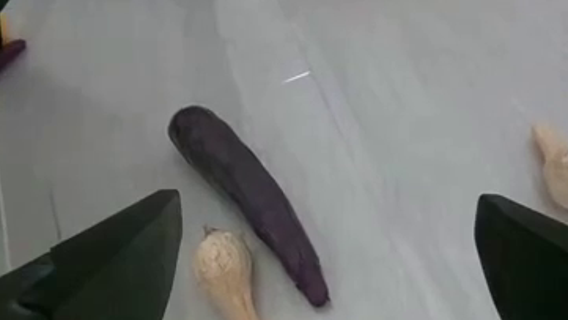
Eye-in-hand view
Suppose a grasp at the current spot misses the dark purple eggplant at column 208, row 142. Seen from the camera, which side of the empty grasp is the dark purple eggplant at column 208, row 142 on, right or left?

left

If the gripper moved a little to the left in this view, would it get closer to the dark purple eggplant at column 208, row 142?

yes

